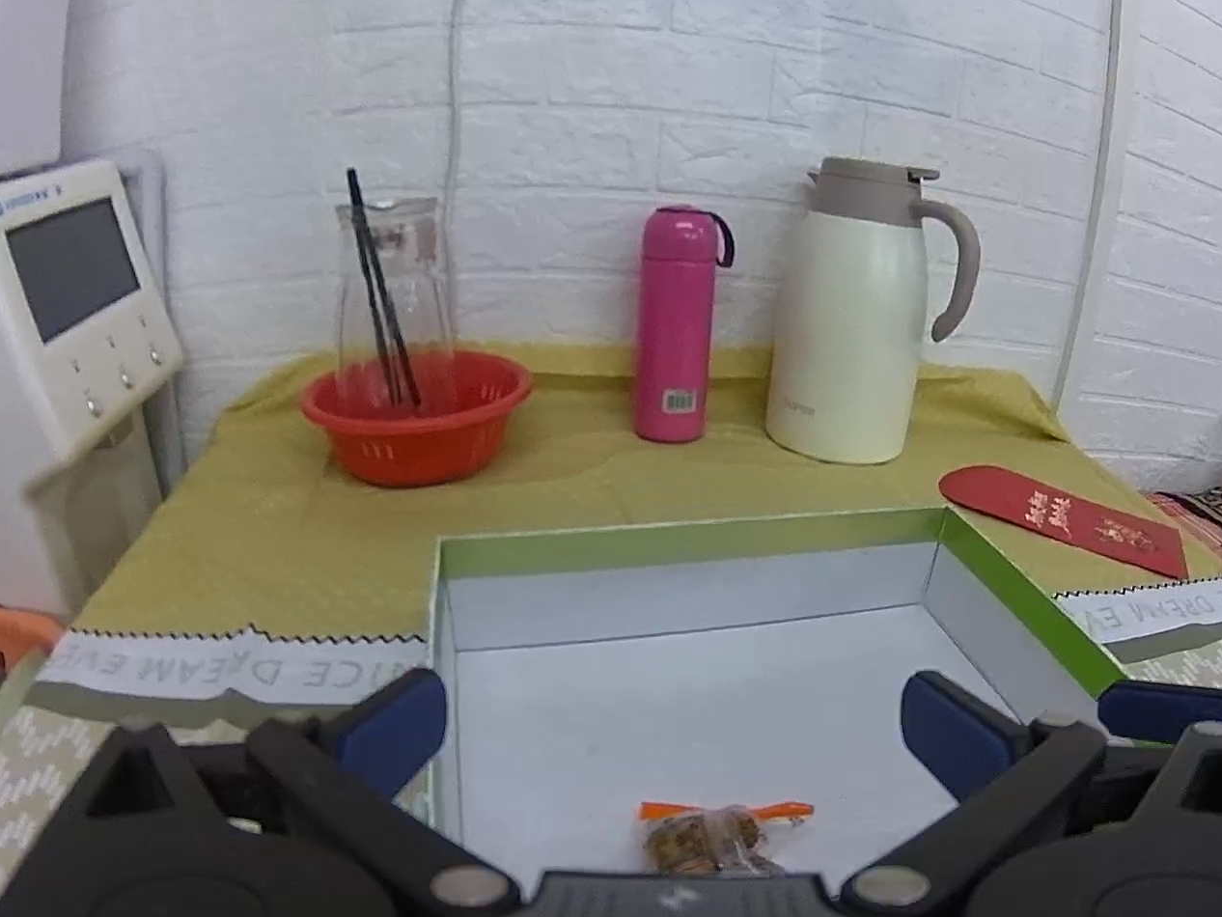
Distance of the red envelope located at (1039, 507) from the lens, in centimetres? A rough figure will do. 56 centimetres
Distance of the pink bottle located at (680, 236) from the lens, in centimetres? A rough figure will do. 55 centimetres
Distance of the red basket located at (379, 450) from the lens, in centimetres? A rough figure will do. 48 centimetres
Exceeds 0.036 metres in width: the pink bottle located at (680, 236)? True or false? True
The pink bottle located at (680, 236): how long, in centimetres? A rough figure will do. 20 centimetres
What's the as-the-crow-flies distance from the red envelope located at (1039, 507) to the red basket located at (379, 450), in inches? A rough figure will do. 21 inches
